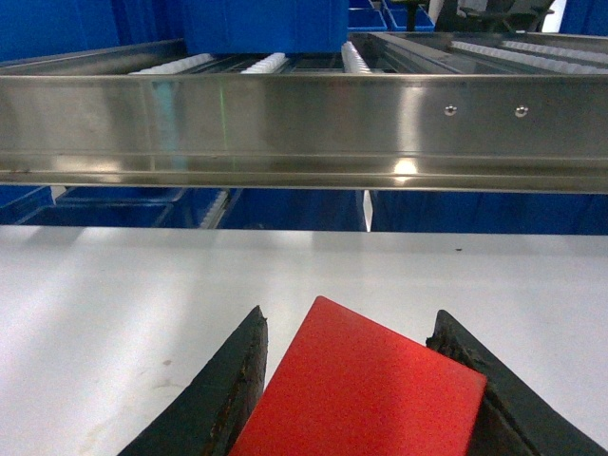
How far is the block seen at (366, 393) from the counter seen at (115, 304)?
It comes to 34.3 cm.
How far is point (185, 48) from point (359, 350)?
It comes to 84.8 cm.
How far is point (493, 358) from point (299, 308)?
It comes to 27.2 cm.
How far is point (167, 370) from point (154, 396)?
It comes to 2.2 cm.
